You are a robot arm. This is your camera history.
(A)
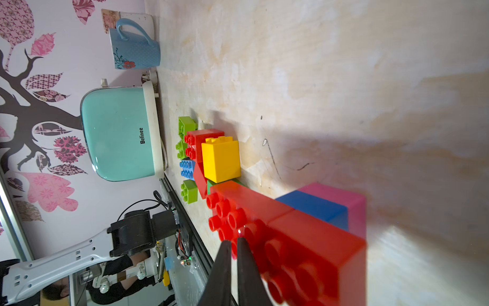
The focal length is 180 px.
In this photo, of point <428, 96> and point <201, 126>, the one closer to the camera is point <428, 96>.
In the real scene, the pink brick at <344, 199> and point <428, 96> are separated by 5.5 centimeters, point to point.
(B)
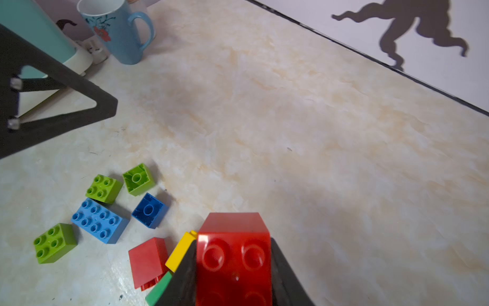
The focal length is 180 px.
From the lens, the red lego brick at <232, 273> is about 7.6 centimeters away.
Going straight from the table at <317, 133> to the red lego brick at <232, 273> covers 28.8 centimeters.
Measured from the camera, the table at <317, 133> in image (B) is 31.9 centimeters away.
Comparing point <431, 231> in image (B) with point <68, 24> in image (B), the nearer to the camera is point <431, 231> in image (B).
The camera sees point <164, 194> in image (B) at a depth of 26.2 centimeters.
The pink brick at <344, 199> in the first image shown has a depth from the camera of 10.2 centimeters.
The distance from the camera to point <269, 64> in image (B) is 38.7 centimeters.
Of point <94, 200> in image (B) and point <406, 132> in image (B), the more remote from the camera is point <406, 132> in image (B).
